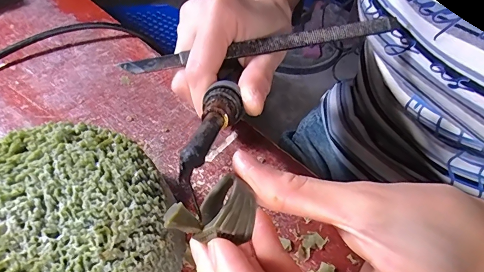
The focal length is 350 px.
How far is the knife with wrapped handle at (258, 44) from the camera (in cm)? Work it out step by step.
Edge pixels: (124, 69), (397, 23)
True size ~ 16.3 cm
Apparent size = sqrt((397 - 124)**2 + (69 - 23)**2) = 277 px
Distance = focal length * true size / apparent size = 350 * 16.3 / 277 = 20.6 cm
